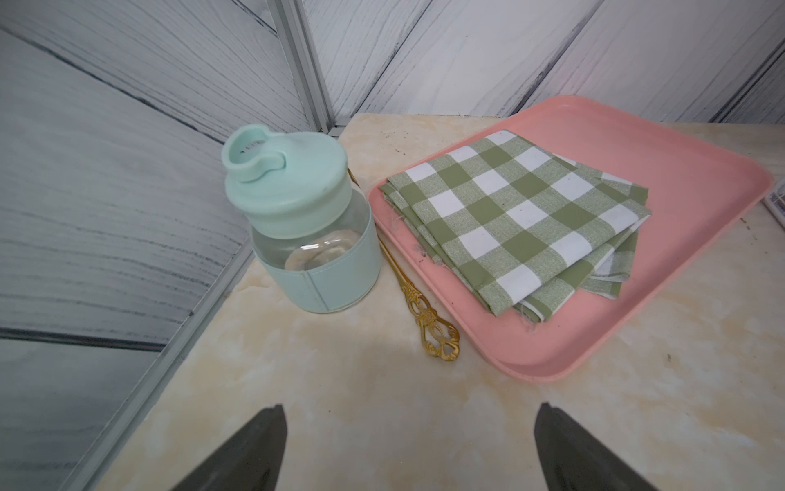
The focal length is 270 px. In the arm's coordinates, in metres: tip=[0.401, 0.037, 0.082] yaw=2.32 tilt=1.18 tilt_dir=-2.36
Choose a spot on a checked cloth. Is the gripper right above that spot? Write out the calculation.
Checked cloth: at (505, 212)
Where the gripper would land: (412, 450)
Error right in the image ≈ 0.083 m
Error up in the image ≈ 0.152 m
Image right, in the arm's axes = (cos(yaw), sin(yaw)) = (cos(2.32), sin(2.32)) = (-0.681, 0.732)
Image up, in the arm's axes = (-sin(yaw), cos(yaw)) = (-0.732, -0.681)
Move = error right × image right + error up × image up = 0.083 × (-0.681, 0.732) + 0.152 × (-0.732, -0.681) = (-0.168, -0.043) m
Target = tip + move = (0.401, 0.037) + (-0.168, -0.043) = (0.233, -0.006) m
Distance to move = √((-0.168)² + (-0.043)²) = 0.173 m
Lined up (within 0.02 m)? 0.173 ≥ 0.02, so no
